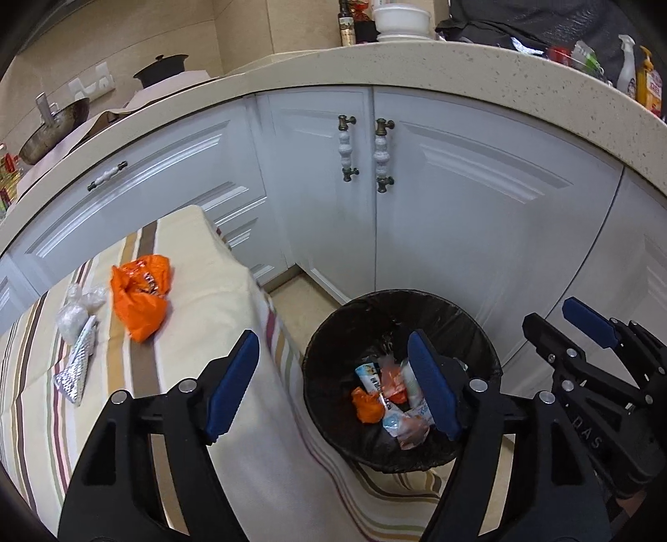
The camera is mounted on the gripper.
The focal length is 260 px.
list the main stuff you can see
trash bin, striped tablecloth, crumpled wrappers, white cabinets, countertop, pots, spray bottle, gripper arms
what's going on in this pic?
A wrist camera view of a kitchen with crumpled trash on a striped tablecloth, a black-lined bin with some trash in it, and gripper fingers in the foreground.
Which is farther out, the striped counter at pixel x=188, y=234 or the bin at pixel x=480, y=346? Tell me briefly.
My answer is the bin.
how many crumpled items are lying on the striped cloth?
three
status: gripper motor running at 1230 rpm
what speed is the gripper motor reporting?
The gripper motor is reporting 1230 rpm.
